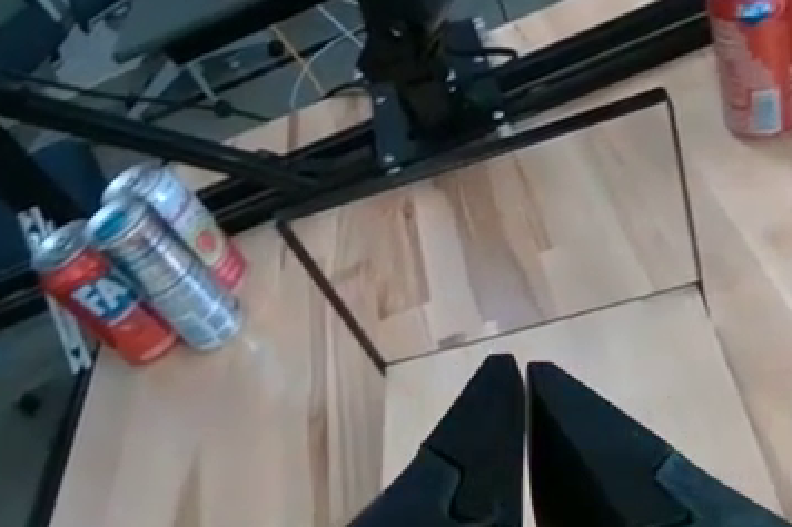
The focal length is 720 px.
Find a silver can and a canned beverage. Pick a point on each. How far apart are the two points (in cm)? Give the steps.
Silver can: at (147, 181), depth ~ 57.2 cm
Canned beverage: at (83, 283), depth ~ 54.2 cm
Gap across the image ~ 8.8 cm
Depth gap = 57.2 - 54.2 = 3.0 cm
Total distance = sqrt(gap across the image**2 + depth gap**2) = sqrt(8.8**2 + 3.0**2) = 9.3 cm
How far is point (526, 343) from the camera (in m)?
0.44
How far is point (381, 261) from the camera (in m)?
0.60
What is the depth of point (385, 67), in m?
0.62
